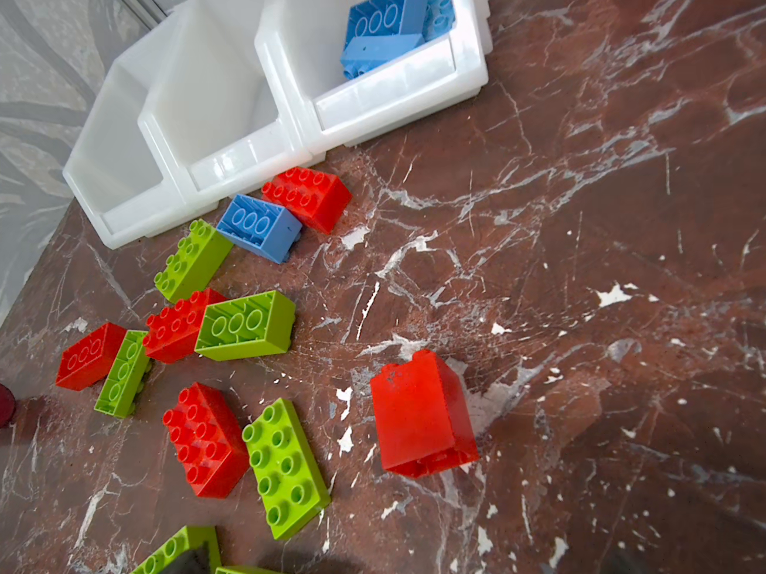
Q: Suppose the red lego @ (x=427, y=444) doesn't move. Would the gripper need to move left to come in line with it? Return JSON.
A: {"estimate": false}
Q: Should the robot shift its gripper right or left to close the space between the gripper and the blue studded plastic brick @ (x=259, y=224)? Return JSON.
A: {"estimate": "left"}
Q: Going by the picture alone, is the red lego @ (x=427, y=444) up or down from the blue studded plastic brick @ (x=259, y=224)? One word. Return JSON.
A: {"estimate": "down"}
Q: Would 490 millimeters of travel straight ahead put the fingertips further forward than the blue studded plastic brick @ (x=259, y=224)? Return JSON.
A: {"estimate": true}
